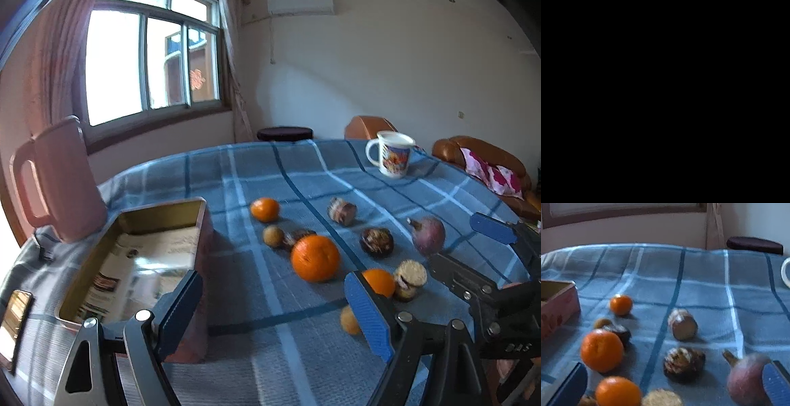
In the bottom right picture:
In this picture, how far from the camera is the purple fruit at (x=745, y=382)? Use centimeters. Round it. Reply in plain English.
In camera coordinates, the purple fruit at (x=745, y=382) has a depth of 16 cm.
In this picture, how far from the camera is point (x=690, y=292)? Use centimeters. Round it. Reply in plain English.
In camera coordinates, point (x=690, y=292) has a depth of 41 cm.
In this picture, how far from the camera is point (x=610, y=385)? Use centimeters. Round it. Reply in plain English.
In camera coordinates, point (x=610, y=385) has a depth of 17 cm.
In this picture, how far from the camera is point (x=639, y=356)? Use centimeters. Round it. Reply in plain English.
In camera coordinates, point (x=639, y=356) has a depth of 25 cm.
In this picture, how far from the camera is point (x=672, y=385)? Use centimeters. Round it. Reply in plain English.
In camera coordinates, point (x=672, y=385) has a depth of 21 cm.
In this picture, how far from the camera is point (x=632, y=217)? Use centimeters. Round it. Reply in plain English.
In camera coordinates, point (x=632, y=217) has a depth of 160 cm.
